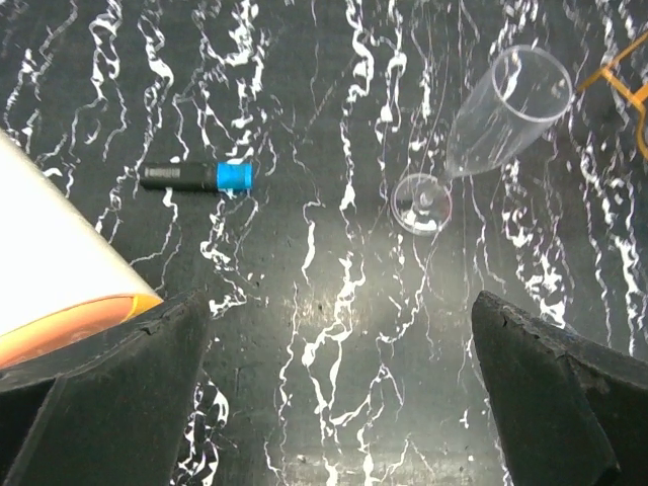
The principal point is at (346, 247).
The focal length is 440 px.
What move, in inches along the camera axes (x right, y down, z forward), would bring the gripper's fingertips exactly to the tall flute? [3.8, -3.9, 4.7]
